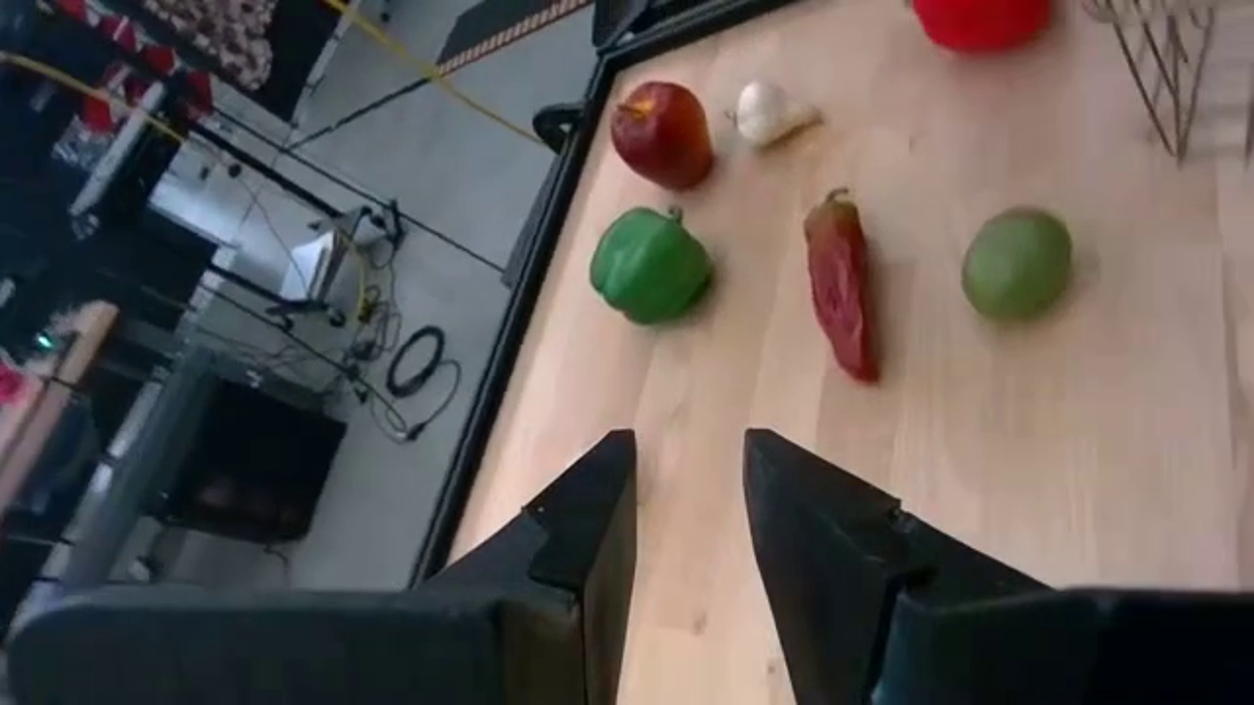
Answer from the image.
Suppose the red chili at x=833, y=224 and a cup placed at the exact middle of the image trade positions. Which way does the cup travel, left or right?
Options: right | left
right
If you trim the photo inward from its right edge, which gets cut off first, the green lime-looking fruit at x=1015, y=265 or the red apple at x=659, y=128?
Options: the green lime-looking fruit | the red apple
the green lime-looking fruit
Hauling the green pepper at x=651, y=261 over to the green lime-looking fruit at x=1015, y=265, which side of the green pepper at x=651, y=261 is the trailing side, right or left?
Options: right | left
left
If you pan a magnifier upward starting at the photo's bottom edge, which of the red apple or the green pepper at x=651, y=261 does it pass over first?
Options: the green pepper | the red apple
the green pepper
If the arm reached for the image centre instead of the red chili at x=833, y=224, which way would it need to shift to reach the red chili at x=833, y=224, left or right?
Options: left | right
right
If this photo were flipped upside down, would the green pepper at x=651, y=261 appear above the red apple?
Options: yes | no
yes
